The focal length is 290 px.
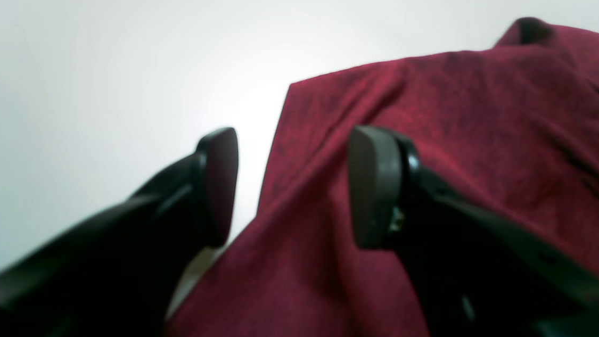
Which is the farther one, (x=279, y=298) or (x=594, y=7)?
(x=594, y=7)

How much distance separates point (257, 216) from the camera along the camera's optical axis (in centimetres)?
13.8

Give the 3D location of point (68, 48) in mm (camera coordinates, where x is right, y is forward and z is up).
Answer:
(-126, 155, 66)

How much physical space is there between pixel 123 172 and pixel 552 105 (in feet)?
0.769

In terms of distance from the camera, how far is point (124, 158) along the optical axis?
0.464ft

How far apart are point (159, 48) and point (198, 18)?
0.102ft

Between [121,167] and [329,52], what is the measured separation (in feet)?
0.437

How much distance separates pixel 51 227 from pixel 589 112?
283mm

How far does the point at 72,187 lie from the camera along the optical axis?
5.27 inches

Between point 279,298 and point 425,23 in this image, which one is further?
point 425,23

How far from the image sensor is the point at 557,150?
15.7 centimetres

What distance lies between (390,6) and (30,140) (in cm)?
22.5

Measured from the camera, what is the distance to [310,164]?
143mm

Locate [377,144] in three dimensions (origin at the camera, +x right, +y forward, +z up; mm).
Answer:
(23, 86, 7)

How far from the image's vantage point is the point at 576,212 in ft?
0.492

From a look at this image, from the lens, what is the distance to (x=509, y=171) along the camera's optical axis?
6.02 inches

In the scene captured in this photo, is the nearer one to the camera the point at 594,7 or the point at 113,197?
the point at 113,197

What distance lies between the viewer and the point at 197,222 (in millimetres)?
89

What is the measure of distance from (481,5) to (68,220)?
28.9cm

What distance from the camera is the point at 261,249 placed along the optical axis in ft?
0.445

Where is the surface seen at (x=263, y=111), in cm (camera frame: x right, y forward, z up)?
(-2.0, 16.0, 3.2)
